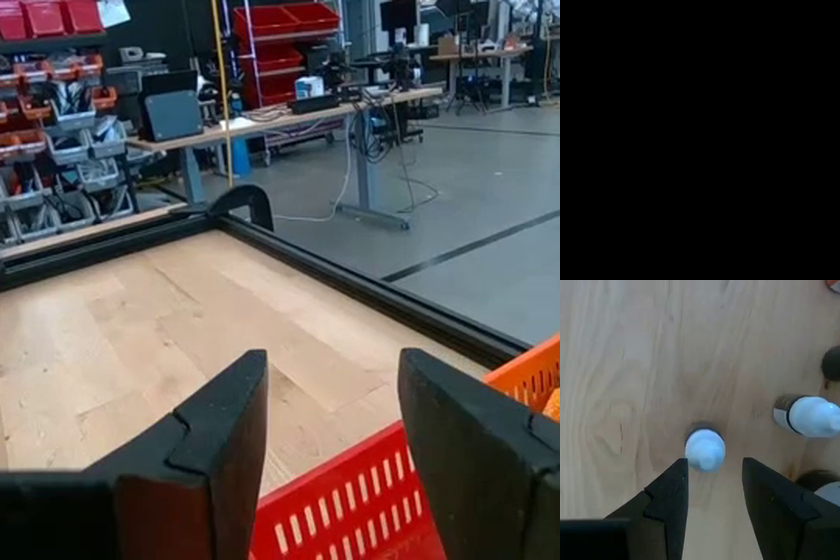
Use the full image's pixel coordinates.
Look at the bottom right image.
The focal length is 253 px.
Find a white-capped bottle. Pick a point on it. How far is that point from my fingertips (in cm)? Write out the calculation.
Where the fingertips would meet: at (713, 466), depth ≈ 11.0 cm
White-capped bottle: at (705, 448), depth ≈ 10.8 cm
Forward = object depth - fingertip depth = 10.8 - 11.0 = -0.2 cm
Right of the fingertips ≈ -0.4 cm
Down from the fingertips ≈ -0.8 cm
Total distance = sqrt(forward^2 + right^2 + down^2) = sqrt((-0.2)^2 + (-0.4)^2 + (-0.8)^2) = 0.9 cm
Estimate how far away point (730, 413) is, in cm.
13.9
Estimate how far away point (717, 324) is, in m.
0.131
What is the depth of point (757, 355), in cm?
13.4
